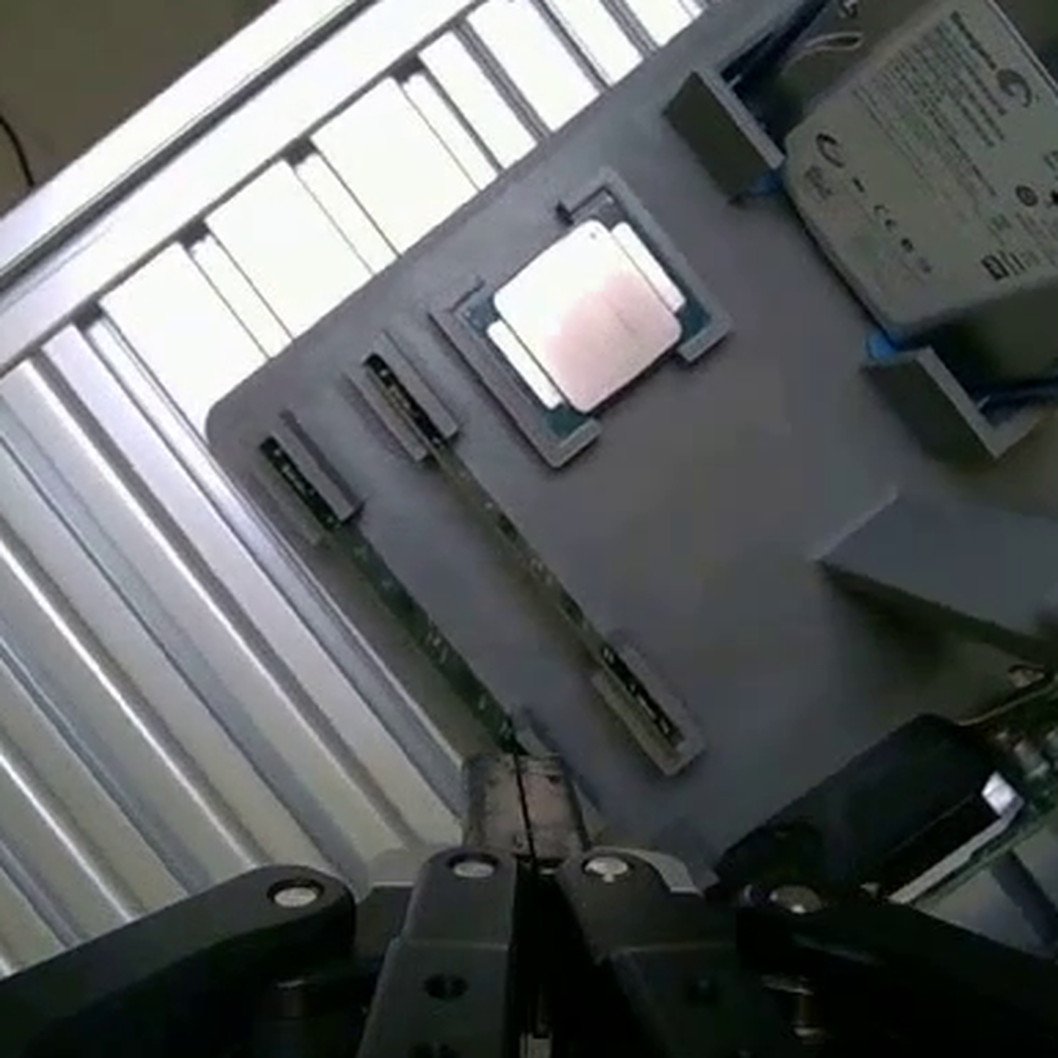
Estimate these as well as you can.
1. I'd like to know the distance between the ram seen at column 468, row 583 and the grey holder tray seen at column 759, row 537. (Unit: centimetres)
Just about 8.5 cm.
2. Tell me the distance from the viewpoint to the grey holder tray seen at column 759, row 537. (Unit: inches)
Looks like 12.3 in.
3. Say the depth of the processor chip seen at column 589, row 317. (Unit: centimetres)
Approximately 29.7 cm.
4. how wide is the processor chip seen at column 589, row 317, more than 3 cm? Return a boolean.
True
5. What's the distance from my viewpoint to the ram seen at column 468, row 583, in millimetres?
Somewhere near 313 mm.
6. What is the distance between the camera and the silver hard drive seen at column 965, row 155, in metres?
Roughly 0.220 m from the viewpoint.
